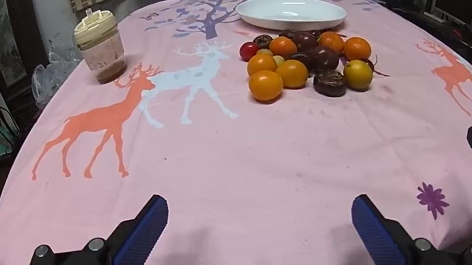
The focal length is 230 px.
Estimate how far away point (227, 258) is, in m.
0.134
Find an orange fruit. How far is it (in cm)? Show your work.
Position in the image: (265, 84)
Opposite edges: (248, 86), (283, 86)
Size in pixels = 283 − 248 = 35 px
Physical size ≈ 3.9 cm
Depth = focal length × physical size / size in pixels = 230 × 3.9 / 35 = 25.6 cm
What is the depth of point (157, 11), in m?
0.628
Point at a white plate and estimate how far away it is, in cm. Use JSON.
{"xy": [299, 14], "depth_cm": 50.3}
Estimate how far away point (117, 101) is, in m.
0.282
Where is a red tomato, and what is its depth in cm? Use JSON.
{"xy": [248, 48], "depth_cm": 32.2}
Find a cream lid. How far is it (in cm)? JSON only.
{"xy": [96, 23], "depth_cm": 26.1}
